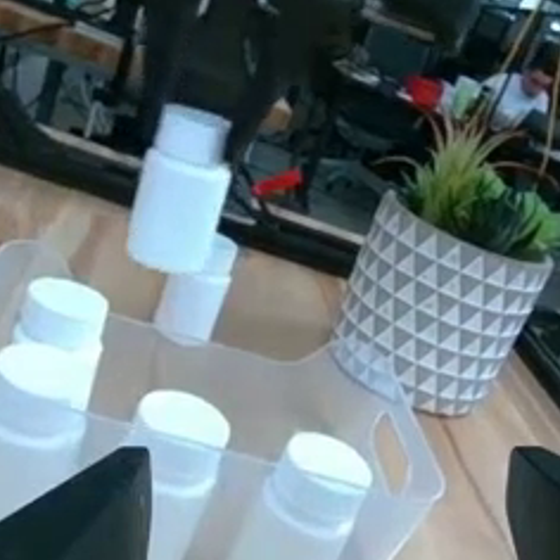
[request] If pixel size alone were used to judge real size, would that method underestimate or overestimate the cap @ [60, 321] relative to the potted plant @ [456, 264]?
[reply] overestimate
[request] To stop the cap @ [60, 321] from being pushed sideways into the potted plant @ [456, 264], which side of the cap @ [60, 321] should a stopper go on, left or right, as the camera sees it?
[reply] right
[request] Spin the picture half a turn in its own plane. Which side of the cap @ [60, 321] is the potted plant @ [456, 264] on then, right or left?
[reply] left
